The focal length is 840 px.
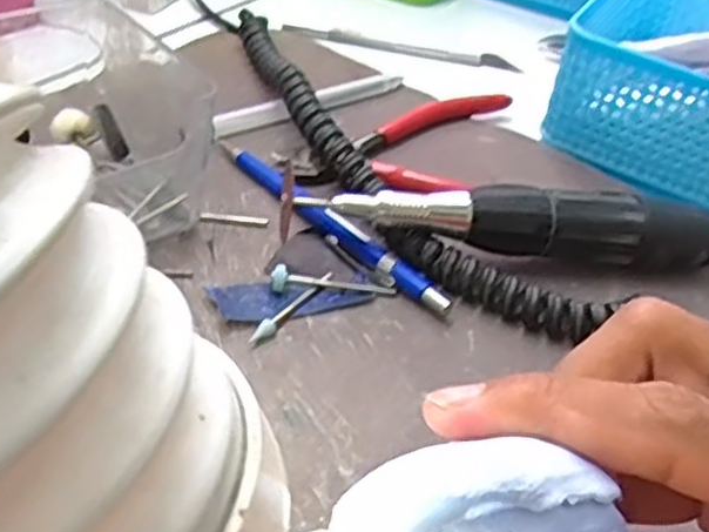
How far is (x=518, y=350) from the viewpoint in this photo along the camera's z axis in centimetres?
30.7

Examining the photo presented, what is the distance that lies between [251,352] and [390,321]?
0.053m

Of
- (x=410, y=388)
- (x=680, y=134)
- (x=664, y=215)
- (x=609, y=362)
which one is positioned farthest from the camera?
(x=680, y=134)

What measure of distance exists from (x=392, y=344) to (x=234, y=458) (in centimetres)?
19.7

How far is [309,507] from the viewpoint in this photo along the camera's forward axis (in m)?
0.245

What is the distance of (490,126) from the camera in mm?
421

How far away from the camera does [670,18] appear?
1.531ft

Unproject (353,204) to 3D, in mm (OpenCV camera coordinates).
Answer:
(0, -23, 318)

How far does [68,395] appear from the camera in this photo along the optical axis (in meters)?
0.079

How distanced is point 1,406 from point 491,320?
0.254 metres

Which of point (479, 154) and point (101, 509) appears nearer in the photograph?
point (101, 509)

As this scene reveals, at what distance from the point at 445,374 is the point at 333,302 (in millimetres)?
50

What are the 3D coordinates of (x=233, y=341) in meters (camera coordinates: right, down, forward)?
(-0.042, 0.026, 0.290)

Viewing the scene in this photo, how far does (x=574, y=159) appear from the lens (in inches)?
15.83

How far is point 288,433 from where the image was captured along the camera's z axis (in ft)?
0.868

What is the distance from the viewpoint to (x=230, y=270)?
1.043ft

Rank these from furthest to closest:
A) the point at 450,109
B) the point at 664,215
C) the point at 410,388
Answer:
the point at 450,109 → the point at 664,215 → the point at 410,388

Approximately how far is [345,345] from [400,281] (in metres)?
0.036

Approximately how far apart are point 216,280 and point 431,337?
8.2 cm

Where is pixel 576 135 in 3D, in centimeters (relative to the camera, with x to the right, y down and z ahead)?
(10.4, -6.1, 39.7)

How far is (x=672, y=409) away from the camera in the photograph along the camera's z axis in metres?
0.153

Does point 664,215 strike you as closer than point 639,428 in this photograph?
No

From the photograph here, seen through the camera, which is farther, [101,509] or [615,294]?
[615,294]
